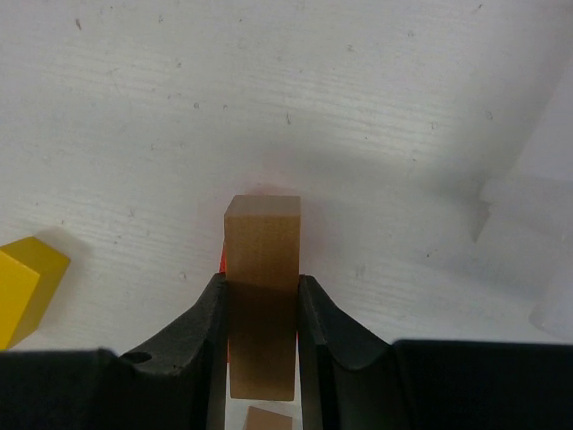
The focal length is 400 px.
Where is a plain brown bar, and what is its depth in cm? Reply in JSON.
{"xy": [261, 223], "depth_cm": 12.7}
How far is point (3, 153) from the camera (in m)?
0.19
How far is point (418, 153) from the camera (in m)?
0.18
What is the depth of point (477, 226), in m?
0.18
